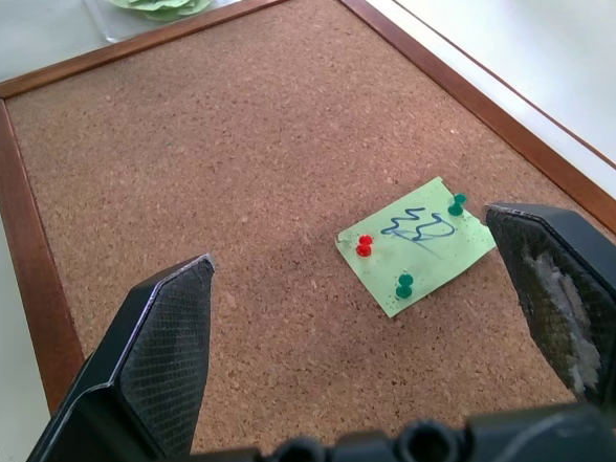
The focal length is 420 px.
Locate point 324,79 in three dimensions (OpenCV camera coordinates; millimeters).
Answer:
(12, -107, 288)

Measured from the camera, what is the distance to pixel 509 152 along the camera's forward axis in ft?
0.818

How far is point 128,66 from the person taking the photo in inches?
11.83

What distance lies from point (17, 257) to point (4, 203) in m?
0.041

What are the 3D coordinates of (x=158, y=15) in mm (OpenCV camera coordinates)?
(-124, -180, 338)

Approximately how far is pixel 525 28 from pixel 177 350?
39.9 centimetres

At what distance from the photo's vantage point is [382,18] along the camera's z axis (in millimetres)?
328

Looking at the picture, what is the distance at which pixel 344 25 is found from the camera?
32.3 centimetres

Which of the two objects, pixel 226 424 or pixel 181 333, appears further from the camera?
pixel 226 424

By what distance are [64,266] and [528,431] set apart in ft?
0.746

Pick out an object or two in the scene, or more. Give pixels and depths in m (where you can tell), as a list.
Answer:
- clear box (104, 16)
- red pushpin (364, 245): 0.213 m

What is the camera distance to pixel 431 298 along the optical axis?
0.659 ft

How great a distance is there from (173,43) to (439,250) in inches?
9.94

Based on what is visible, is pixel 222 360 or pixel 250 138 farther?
pixel 250 138

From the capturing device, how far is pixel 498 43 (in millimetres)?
339

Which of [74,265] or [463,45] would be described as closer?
[74,265]

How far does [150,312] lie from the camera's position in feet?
0.237

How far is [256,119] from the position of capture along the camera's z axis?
0.267 m
